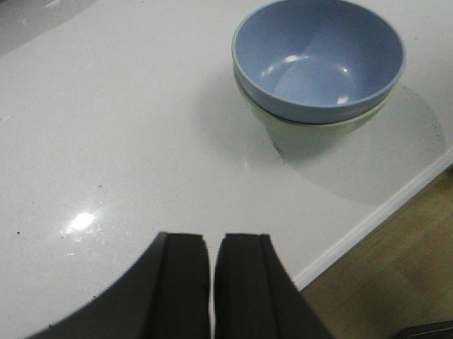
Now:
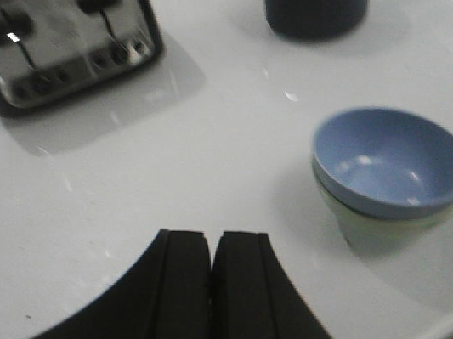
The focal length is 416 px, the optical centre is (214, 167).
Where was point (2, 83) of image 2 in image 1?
out of view
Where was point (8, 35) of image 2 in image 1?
out of view
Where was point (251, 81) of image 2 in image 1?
out of view
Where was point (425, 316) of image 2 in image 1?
[358, 216]
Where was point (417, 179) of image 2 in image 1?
[348, 74]
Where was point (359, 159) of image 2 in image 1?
[287, 57]
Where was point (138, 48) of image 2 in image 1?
out of view
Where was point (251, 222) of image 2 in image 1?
[176, 140]
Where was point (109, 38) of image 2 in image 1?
out of view
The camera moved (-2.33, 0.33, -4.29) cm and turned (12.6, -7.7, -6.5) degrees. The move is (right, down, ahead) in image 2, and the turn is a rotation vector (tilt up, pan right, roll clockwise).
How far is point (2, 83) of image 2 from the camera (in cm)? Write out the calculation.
Same point in image 1: out of view, so can't triangulate
Estimated depth ~ 56.0 cm
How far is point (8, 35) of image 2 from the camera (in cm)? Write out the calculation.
Same point in image 1: out of view, so can't triangulate
Estimated depth ~ 52.9 cm
